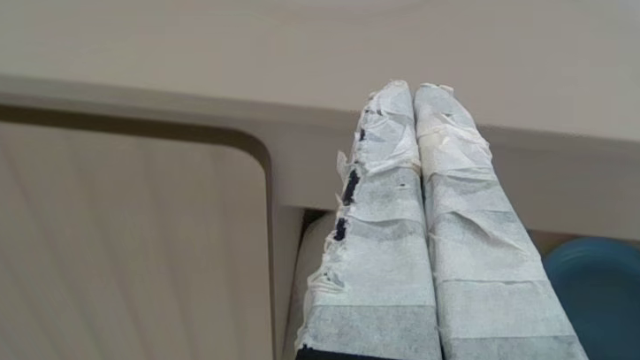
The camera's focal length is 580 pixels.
| point (20, 203) observed depth | 0.413 m |
| line length the blue plate near (620, 308) to point (599, 98) | 0.495 m |
| measured distance point (313, 83) to point (105, 105) | 0.124 m |
